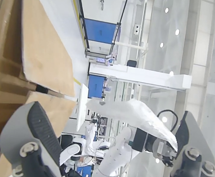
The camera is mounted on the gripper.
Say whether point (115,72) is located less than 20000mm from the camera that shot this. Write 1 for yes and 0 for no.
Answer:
1
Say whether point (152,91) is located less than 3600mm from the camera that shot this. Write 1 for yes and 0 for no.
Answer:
0
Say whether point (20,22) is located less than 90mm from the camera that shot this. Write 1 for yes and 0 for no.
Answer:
0
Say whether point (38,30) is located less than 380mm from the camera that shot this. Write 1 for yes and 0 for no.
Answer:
1
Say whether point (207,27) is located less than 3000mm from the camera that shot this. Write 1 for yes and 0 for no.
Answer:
0
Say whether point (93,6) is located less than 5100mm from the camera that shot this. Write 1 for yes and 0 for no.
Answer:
1
